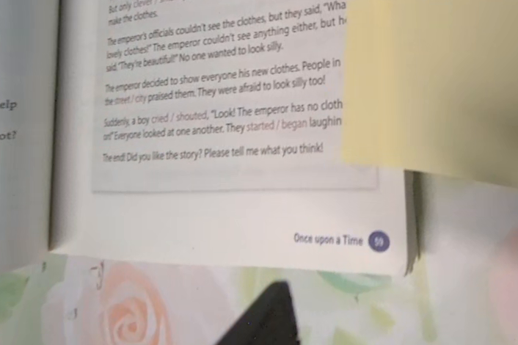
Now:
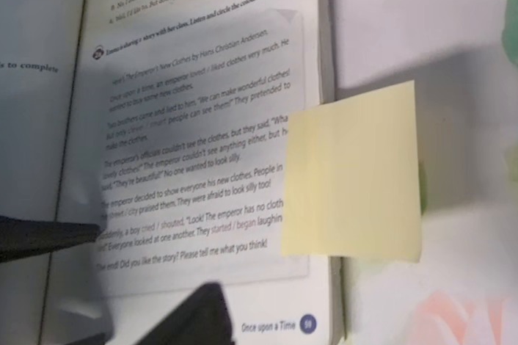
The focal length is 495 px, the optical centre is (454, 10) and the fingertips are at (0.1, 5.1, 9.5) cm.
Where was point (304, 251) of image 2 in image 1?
[371, 161]
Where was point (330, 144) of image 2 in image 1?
[403, 41]
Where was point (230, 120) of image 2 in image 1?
[266, 2]
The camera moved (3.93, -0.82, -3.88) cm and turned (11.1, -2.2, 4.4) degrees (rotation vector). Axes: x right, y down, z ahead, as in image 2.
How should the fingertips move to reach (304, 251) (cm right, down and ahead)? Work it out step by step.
In image 1: (371, 161)
Lens distortion: small
With the camera's turn undone = (371, 161) rotated by (-11.1, 2.2, -4.4) degrees = (401, 279)
Parallax in x = 401 - 304 = 97 px
Pixels from centre = 401 - 454 = -53 px
Depth = (focal length * move right - pixels from centre * move ahead) / parallax = (495 * 3.93 - (-53) * (-3.88)) / 97 = (1945.35 - 205.64) / 97 = 1739.71 / 97 = 17.9 cm
Right of the camera: about -5.4 cm
Down from the camera: about 8.1 cm
Offset = (right, down, depth) - fingertips = (-5.4, 8.1, 17.9) - (0.1, 5.1, 9.5) = (-5.5, 3.0, 8.4) cm
Would closing now pinch that exact spot? no
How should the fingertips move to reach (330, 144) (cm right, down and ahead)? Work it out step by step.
In image 1: (403, 41)
Lens distortion: small
With the camera's turn undone = (403, 41) rotated by (-11.1, 2.2, -4.4) degrees = (427, 143)
Parallax in x = 427 - 330 = 97 px
Pixels from centre = 427 - 454 = -27 px
Depth = (focal length * move right - pixels from centre * move ahead) / parallax = (495 * 3.93 - (-27) * (-3.88)) / 97 = (1945.35 - 104.76) / 97 = 1840.59 / 97 = 19.0 cm
Right of the camera: about -4.8 cm
Down from the camera: about 4.8 cm
Offset = (right, down, depth) - fingertips = (-4.8, 4.8, 19.0) - (0.1, 5.1, 9.5) = (-4.9, -0.3, 9.5) cm
Would closing now pinch that exact spot? no
